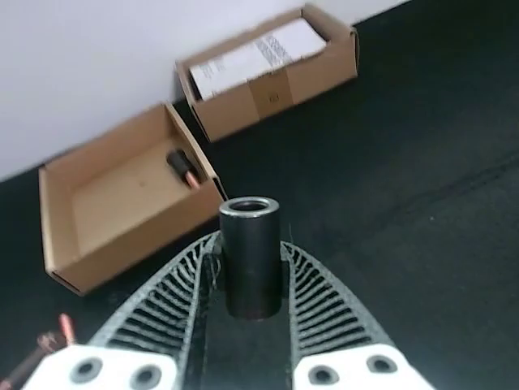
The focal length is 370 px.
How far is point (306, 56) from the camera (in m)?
0.386
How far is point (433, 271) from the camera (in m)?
0.248
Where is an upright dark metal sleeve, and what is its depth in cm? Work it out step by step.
Position in the image: (249, 268)
Edge pixels: (223, 259), (280, 256)
Apparent span = sqrt((280 - 223)^2 + (259 - 256)^2) = 57 px
Real span ≈ 1.9 cm
Distance from the camera = focal length * real span / apparent span = 370 * 1.9 / 57 = 12.3 cm
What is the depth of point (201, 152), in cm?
33.1
